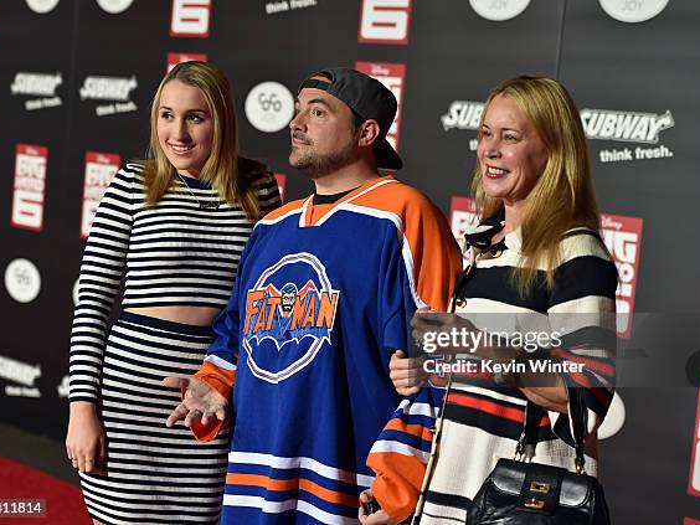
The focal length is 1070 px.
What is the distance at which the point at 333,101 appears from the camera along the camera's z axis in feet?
7.00

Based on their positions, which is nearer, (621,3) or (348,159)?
(348,159)

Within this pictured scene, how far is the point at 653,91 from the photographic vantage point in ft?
10.8

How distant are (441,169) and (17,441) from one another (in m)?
2.65

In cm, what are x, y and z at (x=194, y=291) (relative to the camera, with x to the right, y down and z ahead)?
(-35, 6, 238)

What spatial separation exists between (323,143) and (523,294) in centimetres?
59

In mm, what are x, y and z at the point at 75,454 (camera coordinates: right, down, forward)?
(-607, 425, 2362)

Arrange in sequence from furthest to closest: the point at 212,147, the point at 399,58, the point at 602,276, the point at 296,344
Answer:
the point at 399,58 → the point at 212,147 → the point at 296,344 → the point at 602,276

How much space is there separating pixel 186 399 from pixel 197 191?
51cm

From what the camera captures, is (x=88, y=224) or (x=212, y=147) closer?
(x=212, y=147)

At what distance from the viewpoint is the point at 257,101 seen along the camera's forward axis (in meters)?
4.43

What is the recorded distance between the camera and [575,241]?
169cm

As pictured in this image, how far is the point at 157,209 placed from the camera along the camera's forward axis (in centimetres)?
239

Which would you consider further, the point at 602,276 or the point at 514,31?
the point at 514,31

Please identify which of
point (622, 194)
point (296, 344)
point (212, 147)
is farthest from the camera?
point (622, 194)

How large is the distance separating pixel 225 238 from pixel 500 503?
1003mm

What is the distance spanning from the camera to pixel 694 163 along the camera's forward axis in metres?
3.21

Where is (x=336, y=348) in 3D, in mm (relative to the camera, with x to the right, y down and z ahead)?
(-24, 161, 2012)

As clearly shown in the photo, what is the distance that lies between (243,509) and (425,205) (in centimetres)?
69

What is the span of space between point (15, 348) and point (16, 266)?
1.37 feet

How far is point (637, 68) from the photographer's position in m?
3.33

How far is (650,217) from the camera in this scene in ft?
10.8

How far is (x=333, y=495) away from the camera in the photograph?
79.3 inches
